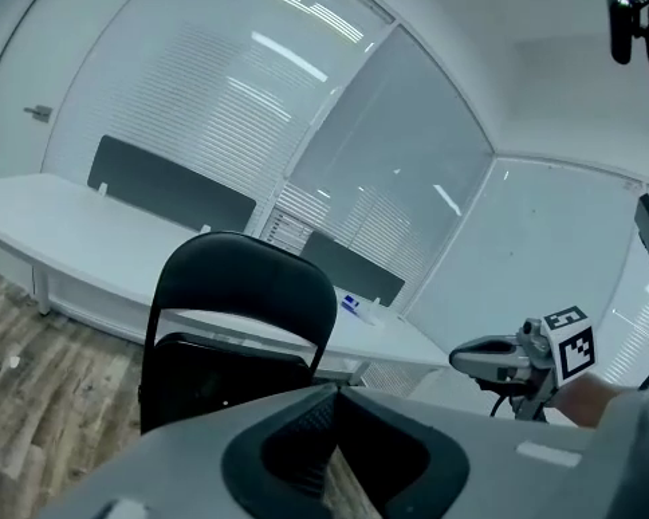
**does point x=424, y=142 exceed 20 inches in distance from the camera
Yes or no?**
Yes.

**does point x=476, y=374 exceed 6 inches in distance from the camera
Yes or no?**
Yes.

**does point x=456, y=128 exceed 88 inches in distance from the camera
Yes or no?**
No.

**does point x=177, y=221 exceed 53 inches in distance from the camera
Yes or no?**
No.

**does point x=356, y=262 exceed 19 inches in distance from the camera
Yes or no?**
Yes.

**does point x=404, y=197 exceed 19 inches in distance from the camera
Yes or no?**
Yes.

